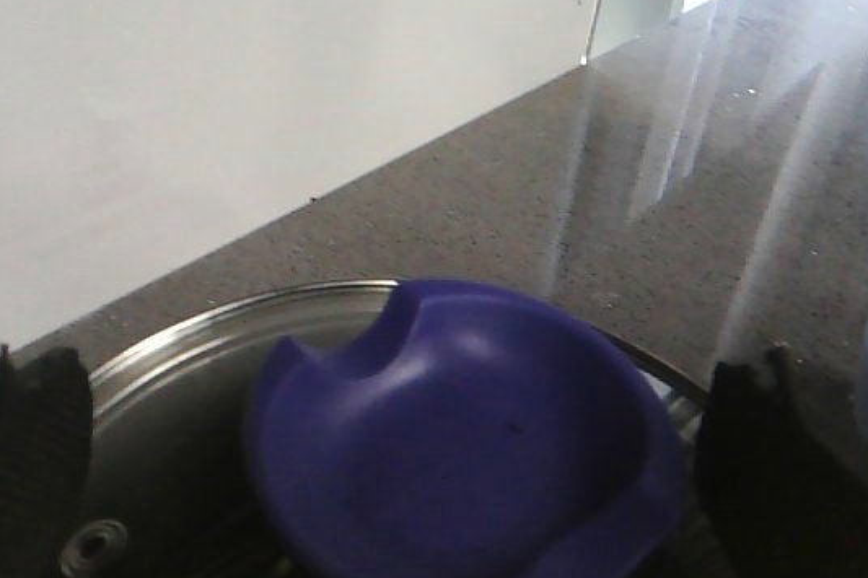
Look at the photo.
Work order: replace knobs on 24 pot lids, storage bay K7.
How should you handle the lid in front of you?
Grip gently and keep it level

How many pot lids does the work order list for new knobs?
The work order lists 24 pot lids.

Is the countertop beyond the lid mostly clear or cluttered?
Mostly clear

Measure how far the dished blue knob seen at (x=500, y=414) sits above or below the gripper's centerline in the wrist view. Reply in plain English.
Measured in the wrist cam image, the dished blue knob seen at (x=500, y=414)'s vertical distance from the end effector's aim line is 0.2 cm down.

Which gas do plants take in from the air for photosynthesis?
Plants take in carbon dioxide for photosynthesis.

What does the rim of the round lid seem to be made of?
The rim seems to be made of shiny metal.

